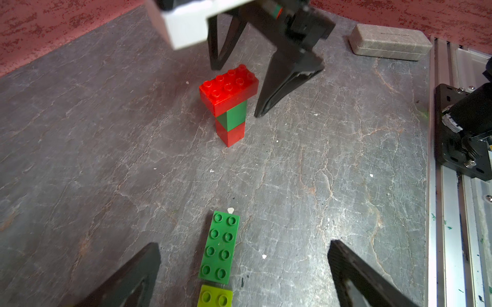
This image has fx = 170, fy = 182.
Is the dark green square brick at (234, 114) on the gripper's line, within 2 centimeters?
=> Nope.
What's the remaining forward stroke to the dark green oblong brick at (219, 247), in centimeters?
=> 6.1
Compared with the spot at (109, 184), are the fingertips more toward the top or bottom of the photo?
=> Bottom.
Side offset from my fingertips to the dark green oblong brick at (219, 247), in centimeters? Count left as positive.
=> 2.6
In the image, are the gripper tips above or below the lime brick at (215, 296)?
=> Above.
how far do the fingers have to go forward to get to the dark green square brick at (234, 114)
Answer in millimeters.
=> 154
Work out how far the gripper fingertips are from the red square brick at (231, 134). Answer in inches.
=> 6.8
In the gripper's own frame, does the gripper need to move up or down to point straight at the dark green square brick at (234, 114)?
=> up
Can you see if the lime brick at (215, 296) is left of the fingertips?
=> Yep.
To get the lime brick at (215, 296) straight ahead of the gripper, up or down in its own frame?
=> down
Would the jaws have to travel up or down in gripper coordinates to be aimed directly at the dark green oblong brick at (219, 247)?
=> down
